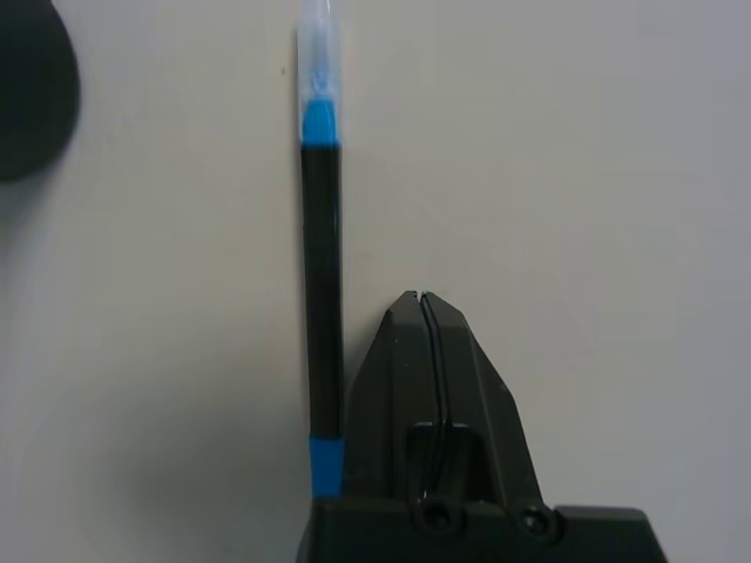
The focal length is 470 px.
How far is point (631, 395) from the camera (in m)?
0.142
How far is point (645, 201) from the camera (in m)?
0.131
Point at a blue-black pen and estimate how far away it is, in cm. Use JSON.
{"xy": [319, 76], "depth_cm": 13.1}
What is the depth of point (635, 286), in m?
0.136
